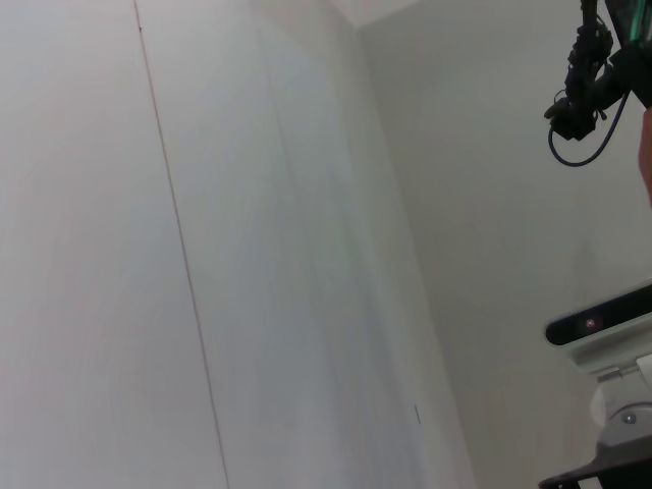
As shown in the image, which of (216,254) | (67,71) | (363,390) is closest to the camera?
(67,71)

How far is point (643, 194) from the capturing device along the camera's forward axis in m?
1.66

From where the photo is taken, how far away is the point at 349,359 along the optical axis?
44.98 inches

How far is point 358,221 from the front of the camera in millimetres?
1414

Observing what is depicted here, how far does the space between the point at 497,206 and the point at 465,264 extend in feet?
0.62

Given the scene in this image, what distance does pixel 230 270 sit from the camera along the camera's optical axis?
853mm

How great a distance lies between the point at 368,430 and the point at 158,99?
68.0 centimetres

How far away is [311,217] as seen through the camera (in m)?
1.16

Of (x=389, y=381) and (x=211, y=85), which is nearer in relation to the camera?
(x=211, y=85)

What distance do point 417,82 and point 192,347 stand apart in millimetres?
1387

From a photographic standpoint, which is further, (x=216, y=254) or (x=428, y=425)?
(x=428, y=425)

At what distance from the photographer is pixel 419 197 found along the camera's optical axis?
6.051ft

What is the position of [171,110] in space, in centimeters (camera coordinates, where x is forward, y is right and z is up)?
(83.9, -19.8, 18.5)

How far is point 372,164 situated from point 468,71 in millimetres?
450

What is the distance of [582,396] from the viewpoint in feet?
5.43

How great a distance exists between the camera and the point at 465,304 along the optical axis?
177.5 centimetres

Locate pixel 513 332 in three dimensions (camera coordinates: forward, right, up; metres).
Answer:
(1.726, 0.538, -0.236)

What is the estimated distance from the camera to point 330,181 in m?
1.32

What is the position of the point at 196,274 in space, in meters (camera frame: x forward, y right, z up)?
(0.777, -0.154, -0.034)

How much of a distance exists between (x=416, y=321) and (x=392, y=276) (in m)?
0.16

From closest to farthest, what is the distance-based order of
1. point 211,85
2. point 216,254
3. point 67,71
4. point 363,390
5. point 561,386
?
point 67,71
point 216,254
point 211,85
point 363,390
point 561,386

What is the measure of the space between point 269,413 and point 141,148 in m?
0.39

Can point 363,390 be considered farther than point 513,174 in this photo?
No
